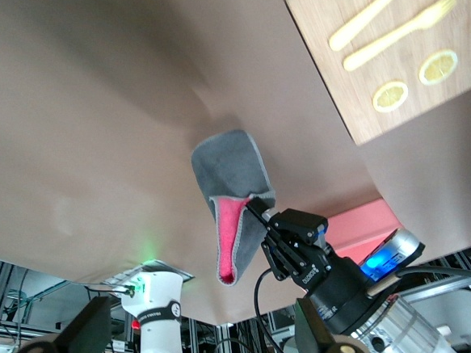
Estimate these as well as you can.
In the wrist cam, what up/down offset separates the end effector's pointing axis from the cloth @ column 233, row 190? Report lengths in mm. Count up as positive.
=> +26
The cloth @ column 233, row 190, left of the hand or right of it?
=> right
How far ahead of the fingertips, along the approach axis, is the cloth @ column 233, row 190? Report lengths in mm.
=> 326
